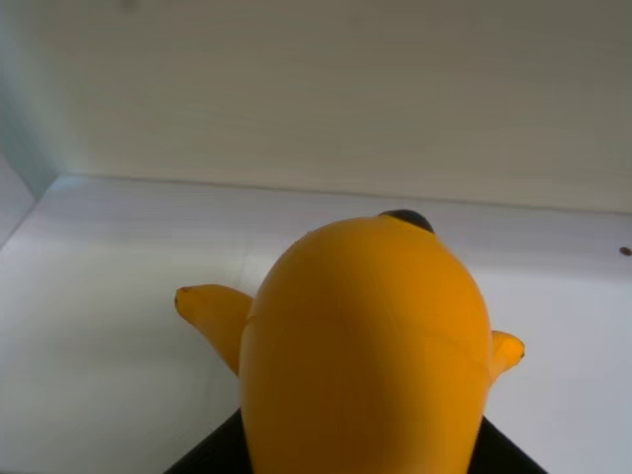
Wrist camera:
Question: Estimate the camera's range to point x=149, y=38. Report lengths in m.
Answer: Approximately 0.239 metres

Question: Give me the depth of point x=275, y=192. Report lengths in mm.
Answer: Approximately 305 millimetres

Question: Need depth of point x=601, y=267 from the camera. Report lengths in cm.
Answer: Approximately 25.7 centimetres

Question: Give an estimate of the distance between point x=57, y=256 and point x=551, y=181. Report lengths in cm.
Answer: Approximately 31.8 centimetres

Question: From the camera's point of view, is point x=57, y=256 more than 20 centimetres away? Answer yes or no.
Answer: Yes

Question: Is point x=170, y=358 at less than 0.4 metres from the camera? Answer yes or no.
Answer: Yes

